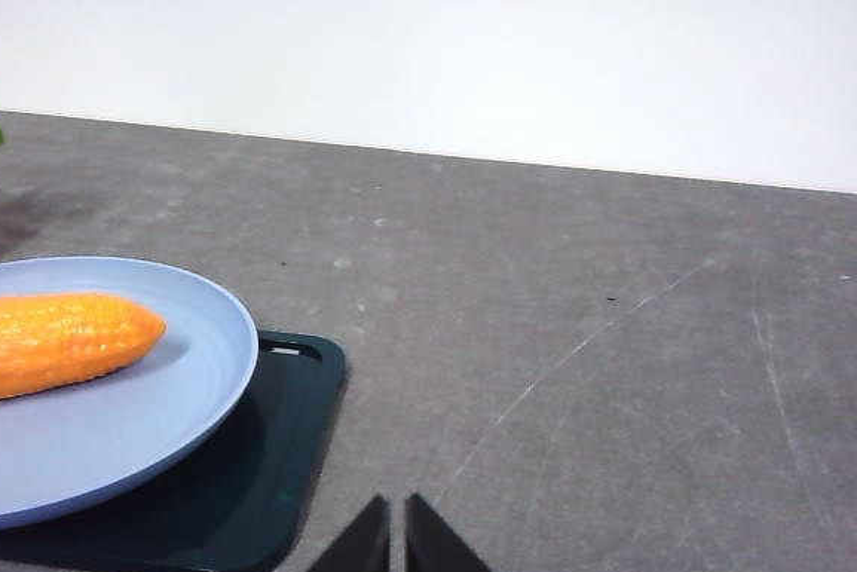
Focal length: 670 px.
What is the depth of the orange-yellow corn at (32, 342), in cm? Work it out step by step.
Physical span ~ 4.3 cm
Endpoints: (29, 296), (37, 390)
Apparent span = sqrt((37 - 29)**2 + (390 - 296)**2) = 94 px
Distance from the camera = focal length * physical span / apparent span = 670 * 4.3 / 94 = 30.6 cm
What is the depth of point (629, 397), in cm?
36.1
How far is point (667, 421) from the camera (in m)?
0.345
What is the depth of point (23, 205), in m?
0.522
